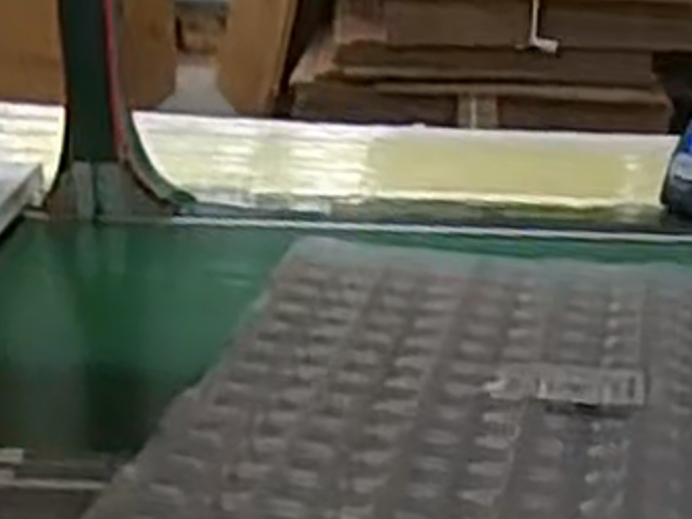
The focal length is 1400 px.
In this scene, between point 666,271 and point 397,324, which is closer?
point 397,324

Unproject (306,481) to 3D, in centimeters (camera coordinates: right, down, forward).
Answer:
(-1.8, 10.4, 66.1)

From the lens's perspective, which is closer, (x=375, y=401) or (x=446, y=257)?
(x=375, y=401)

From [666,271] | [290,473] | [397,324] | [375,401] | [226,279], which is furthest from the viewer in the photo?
[226,279]

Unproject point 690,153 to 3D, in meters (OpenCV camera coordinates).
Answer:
(0.311, -0.096, 1.245)

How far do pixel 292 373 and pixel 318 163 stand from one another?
0.63 metres

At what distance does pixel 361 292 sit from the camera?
0.88m

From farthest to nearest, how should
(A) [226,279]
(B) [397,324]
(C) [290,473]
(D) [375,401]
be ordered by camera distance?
1. (A) [226,279]
2. (B) [397,324]
3. (D) [375,401]
4. (C) [290,473]

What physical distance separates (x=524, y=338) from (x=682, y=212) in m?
0.47

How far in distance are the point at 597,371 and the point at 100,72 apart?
21.97 inches

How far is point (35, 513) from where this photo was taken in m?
0.79

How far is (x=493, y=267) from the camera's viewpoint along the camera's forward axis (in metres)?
0.93

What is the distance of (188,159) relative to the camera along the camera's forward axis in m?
1.32

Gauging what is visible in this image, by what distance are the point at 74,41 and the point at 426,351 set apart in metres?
0.49

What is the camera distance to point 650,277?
3.044 ft

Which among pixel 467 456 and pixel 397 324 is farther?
pixel 397 324

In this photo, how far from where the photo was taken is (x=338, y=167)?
1.37 metres

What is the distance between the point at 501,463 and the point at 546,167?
79.6 centimetres

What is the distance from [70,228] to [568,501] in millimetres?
664

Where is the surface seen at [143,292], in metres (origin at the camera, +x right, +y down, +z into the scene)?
(-0.170, 0.029, 1.234)

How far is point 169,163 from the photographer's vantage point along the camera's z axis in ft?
4.25

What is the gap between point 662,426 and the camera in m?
0.71

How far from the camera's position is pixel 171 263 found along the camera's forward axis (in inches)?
48.28
